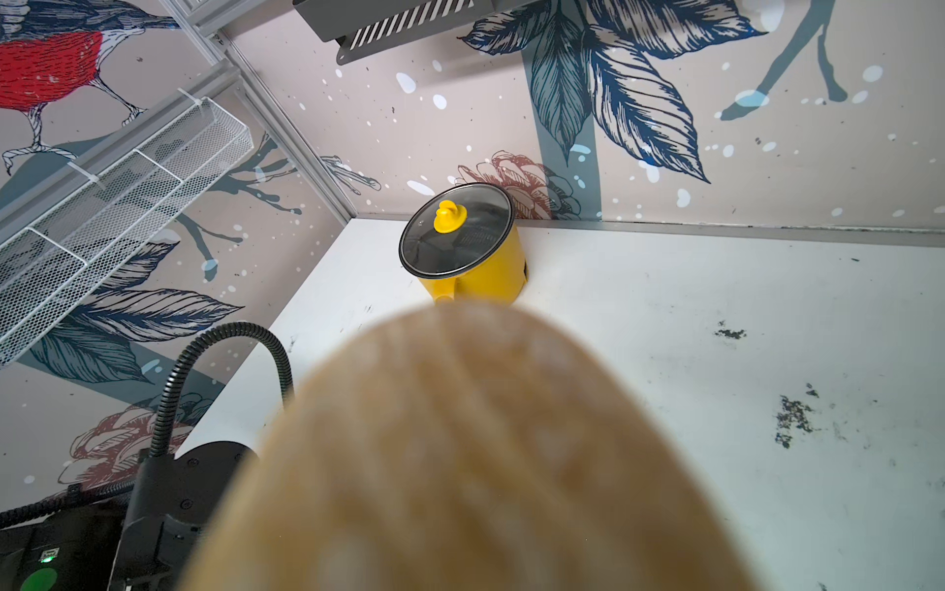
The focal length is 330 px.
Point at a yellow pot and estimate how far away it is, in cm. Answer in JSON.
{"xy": [460, 245], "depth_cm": 43.1}
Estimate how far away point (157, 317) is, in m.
0.605
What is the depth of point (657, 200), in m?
0.499
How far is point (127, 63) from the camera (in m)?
0.530
